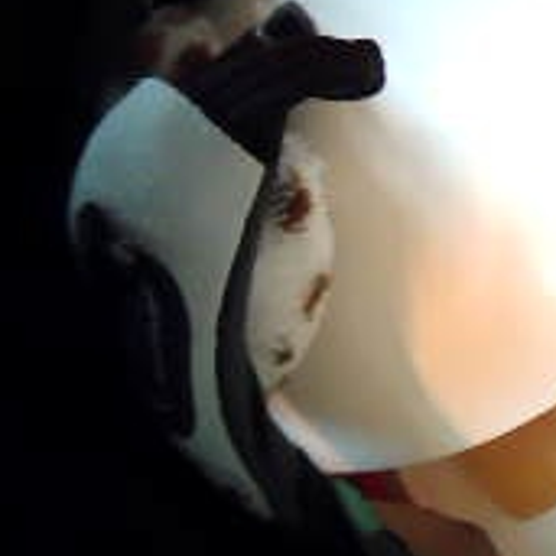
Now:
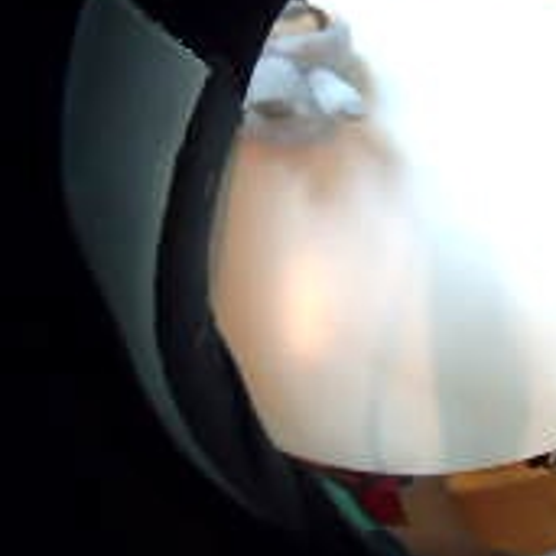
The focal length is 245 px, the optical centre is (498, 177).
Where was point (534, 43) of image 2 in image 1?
out of view
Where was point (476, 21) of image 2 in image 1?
out of view
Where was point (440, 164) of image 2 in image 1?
out of view
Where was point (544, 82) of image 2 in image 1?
out of view
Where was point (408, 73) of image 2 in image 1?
out of view
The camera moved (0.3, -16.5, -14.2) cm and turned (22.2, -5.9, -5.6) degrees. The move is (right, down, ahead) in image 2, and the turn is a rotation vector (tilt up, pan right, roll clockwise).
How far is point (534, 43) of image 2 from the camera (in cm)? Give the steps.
In image 1: out of view, so can't triangulate
Depth by eye ≈ 29.4 cm
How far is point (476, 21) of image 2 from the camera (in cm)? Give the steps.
In image 1: out of view, so can't triangulate
Depth by eye ≈ 26.8 cm
